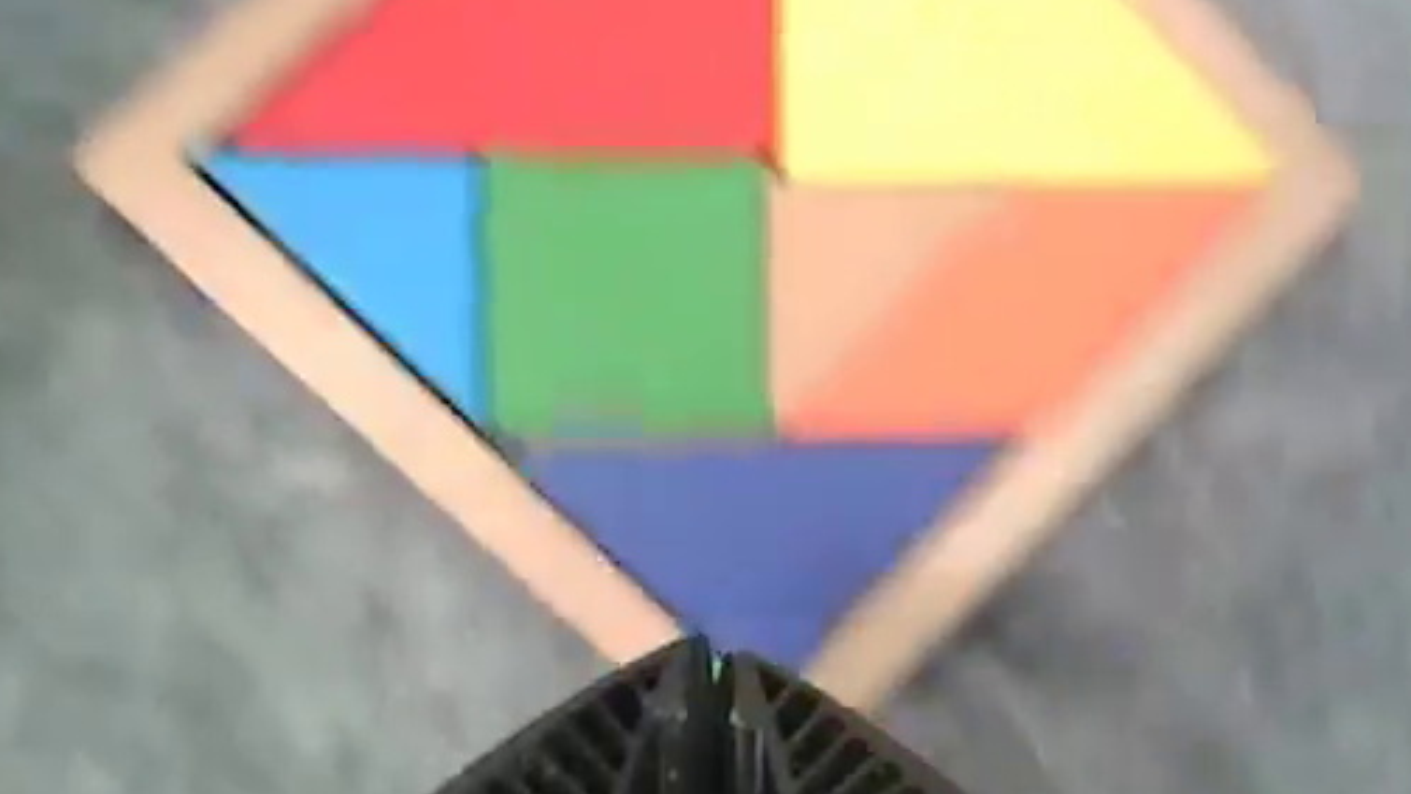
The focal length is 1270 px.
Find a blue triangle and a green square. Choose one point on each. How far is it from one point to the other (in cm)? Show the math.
Blue triangle: at (380, 228), depth ~ 15.5 cm
Green square: at (624, 265), depth ~ 16.0 cm
Gap across the image ~ 2.9 cm
Depth gap = 16.0 - 15.5 = 0.5 cm
Total distance = sqrt(gap across the image**2 + depth gap**2) = sqrt(2.9**2 + 0.5**2) = 2.9 cm
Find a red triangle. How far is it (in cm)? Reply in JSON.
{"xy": [593, 12], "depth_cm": 15.9}
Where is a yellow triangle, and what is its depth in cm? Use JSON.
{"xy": [955, 49], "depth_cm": 16.3}
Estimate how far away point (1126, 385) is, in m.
0.17
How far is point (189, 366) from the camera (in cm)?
15.8
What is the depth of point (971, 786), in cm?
17.5
